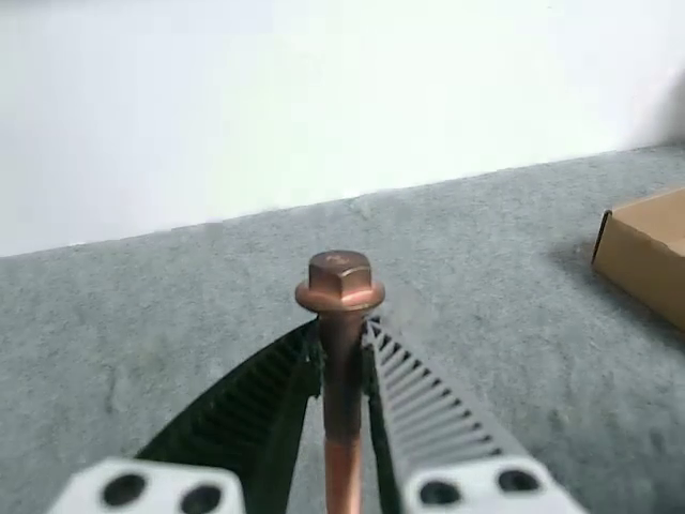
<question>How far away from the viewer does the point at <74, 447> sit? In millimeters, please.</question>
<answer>About 269 millimeters.</answer>
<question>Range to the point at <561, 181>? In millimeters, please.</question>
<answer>Approximately 498 millimeters.</answer>
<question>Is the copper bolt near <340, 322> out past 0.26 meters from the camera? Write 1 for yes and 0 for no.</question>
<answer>0</answer>
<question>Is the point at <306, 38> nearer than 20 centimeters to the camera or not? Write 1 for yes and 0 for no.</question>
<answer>0</answer>
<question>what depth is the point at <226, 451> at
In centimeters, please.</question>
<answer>Roughly 8.7 centimeters from the viewpoint.</answer>
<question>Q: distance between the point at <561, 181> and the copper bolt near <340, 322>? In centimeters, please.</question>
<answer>Just about 44.6 centimeters.</answer>
